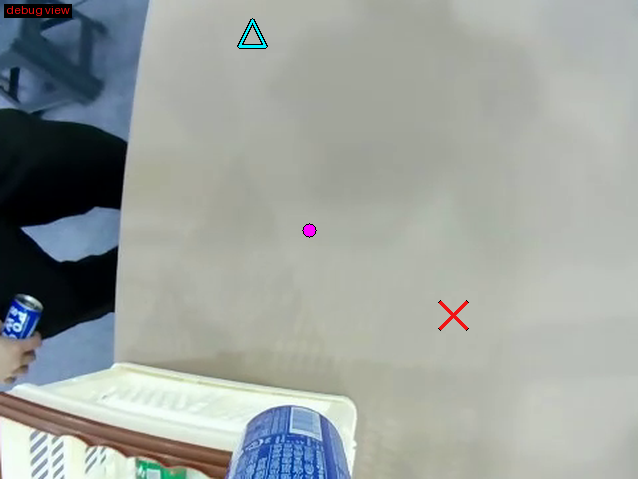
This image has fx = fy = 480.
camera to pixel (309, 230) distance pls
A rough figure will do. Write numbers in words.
Forty-five centimetres.
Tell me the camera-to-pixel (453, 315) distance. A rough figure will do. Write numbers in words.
Forty-five centimetres.
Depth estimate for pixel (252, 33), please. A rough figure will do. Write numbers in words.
Forty-one centimetres.
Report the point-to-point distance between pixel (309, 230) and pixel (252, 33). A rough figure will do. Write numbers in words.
Nineteen centimetres.
